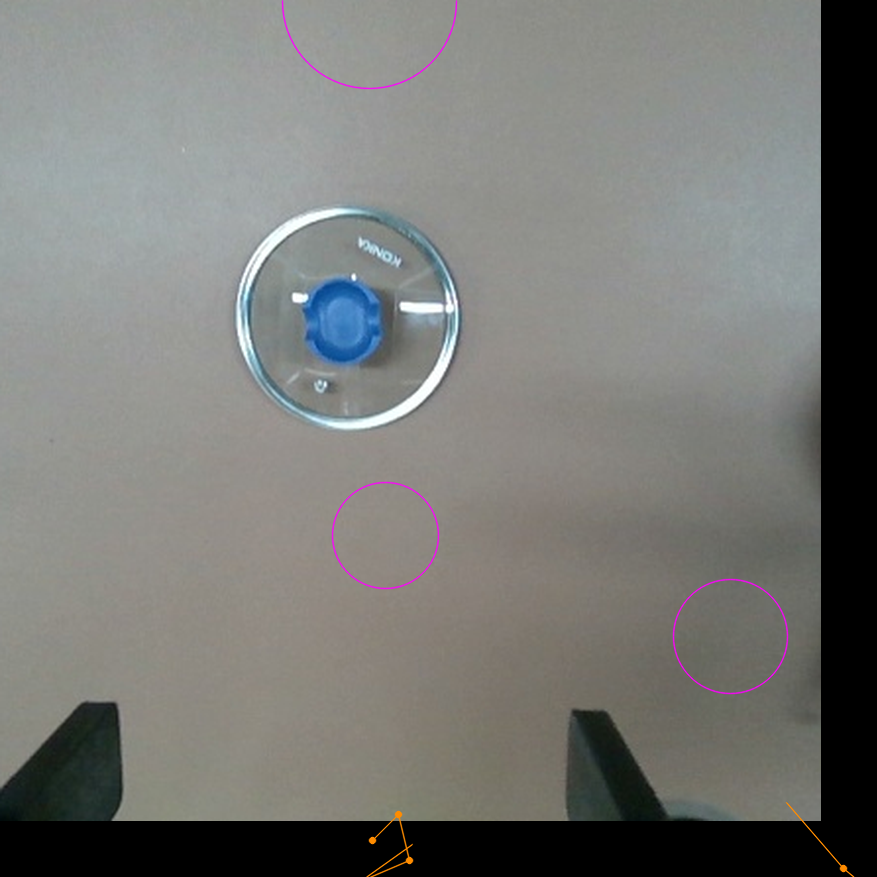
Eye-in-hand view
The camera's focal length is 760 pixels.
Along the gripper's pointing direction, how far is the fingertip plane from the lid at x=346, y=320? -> 39.2 centimetres ahead.
